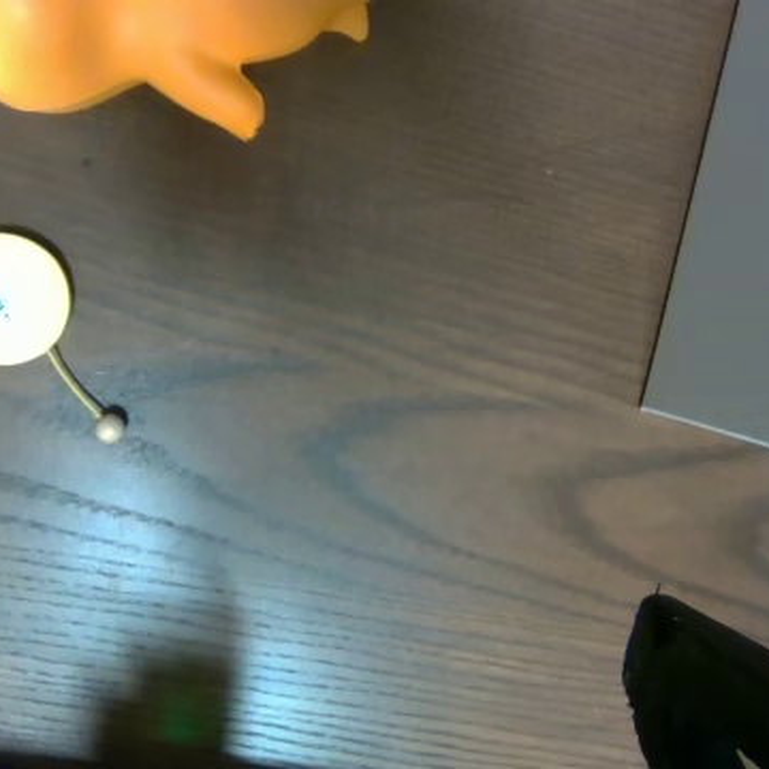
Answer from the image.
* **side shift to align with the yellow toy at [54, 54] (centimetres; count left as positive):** +7
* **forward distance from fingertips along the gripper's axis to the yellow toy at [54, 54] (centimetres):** 16
